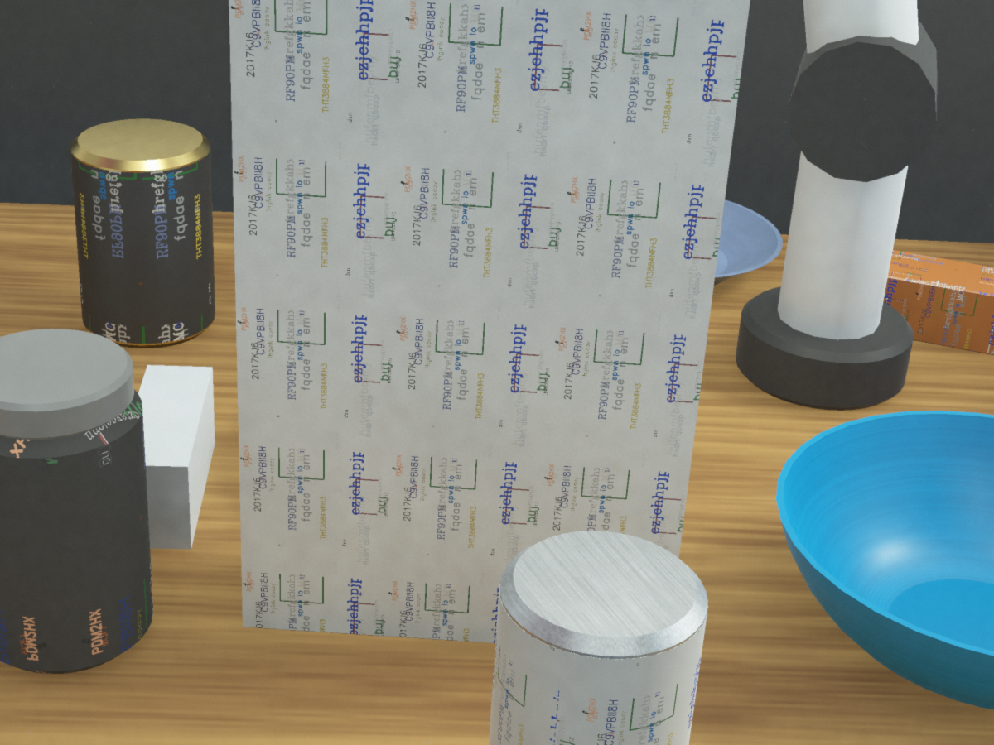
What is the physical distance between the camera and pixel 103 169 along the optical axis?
851 millimetres

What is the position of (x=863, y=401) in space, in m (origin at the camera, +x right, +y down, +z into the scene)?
(0.197, 0.015, 0.878)

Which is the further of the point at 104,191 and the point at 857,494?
the point at 104,191

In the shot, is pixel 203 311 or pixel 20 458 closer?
pixel 20 458

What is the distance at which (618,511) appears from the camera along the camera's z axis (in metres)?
0.650

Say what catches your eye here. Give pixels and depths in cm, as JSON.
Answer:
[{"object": "block", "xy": [176, 449], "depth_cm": 72.4}]

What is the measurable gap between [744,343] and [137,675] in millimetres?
399

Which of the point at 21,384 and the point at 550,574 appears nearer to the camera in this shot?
the point at 550,574

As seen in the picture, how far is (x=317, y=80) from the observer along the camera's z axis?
572 mm

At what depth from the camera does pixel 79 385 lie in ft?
1.988

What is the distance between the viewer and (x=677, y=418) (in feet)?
2.067

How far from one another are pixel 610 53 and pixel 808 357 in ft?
1.127

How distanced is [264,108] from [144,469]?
15.7cm

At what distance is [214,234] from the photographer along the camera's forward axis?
41.21 inches

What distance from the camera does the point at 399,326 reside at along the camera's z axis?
61.5 cm

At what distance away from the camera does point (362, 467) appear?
645 millimetres

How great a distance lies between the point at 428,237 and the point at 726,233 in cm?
50.5

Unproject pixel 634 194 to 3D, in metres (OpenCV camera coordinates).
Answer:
(0.050, -0.064, 0.588)
